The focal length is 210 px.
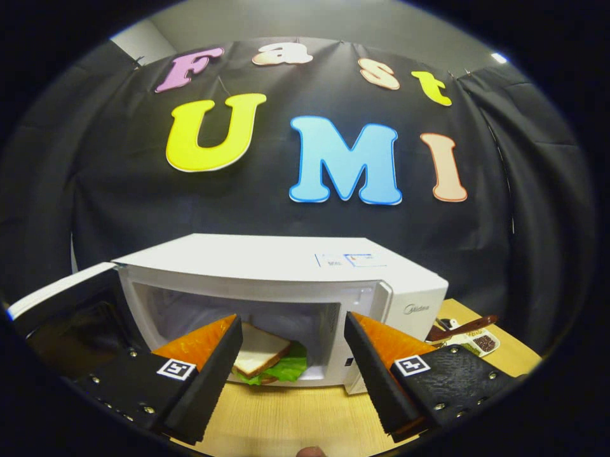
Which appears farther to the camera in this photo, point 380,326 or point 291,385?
point 291,385

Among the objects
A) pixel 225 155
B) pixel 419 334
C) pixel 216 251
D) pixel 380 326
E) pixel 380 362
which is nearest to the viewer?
pixel 380 362

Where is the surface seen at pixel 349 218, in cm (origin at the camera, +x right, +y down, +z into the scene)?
(12.7, -3.4, 56.3)

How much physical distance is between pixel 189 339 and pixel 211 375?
36 mm

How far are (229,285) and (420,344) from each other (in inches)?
6.96

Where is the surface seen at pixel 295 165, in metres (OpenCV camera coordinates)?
(-0.024, -0.199, 0.547)

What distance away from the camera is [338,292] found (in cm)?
19.4

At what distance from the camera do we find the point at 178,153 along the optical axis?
509 mm

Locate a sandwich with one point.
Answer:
[264, 358]

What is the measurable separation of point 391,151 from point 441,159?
0.221 metres

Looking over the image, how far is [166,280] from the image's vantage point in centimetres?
18.4

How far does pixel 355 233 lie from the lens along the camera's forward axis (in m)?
0.565

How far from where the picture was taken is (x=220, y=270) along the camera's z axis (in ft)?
0.670

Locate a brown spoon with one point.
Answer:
[483,322]

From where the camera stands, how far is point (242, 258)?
0.261 metres

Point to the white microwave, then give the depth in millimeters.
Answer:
[277, 259], 265 millimeters

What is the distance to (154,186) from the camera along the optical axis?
50.7cm

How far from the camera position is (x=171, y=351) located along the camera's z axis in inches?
2.88

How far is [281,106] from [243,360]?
0.726m
